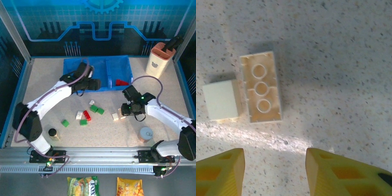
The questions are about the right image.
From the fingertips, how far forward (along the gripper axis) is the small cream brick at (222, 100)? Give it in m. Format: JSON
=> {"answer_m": 0.079}
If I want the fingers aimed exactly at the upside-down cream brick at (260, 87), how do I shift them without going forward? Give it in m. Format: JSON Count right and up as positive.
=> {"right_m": -0.013, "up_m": 0.009}
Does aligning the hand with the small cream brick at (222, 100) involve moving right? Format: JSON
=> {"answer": false}
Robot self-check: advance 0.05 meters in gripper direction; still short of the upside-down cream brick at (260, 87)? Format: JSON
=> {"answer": true}
